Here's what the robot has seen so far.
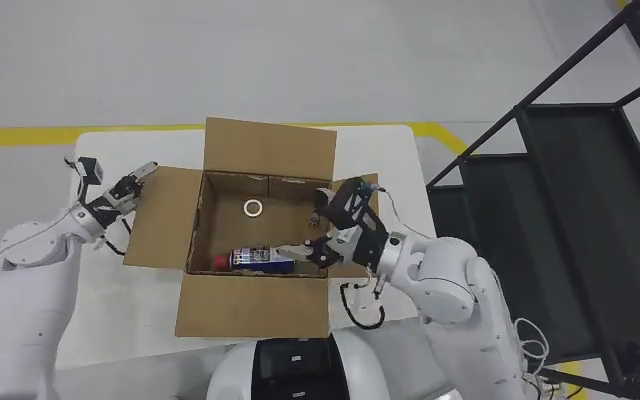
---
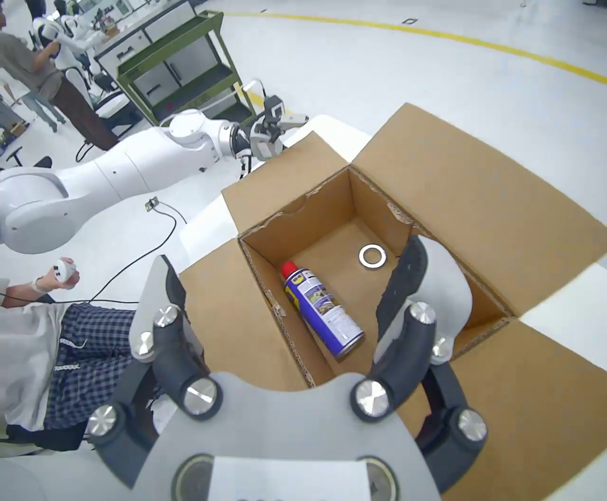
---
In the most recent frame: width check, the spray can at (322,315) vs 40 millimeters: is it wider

yes

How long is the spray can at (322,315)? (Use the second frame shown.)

202 millimeters

